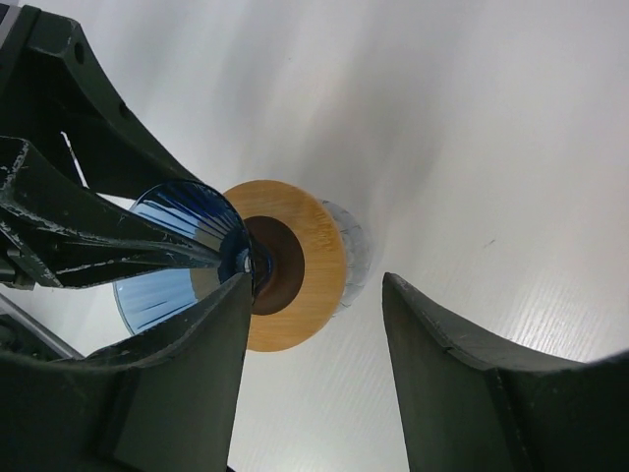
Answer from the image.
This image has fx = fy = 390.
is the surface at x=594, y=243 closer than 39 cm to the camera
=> yes
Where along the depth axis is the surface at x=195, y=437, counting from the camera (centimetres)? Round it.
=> Its depth is about 8 cm.
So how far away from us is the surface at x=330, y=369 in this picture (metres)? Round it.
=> Roughly 0.36 m.
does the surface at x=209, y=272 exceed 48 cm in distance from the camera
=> no
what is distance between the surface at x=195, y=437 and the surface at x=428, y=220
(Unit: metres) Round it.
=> Approximately 0.28 m.
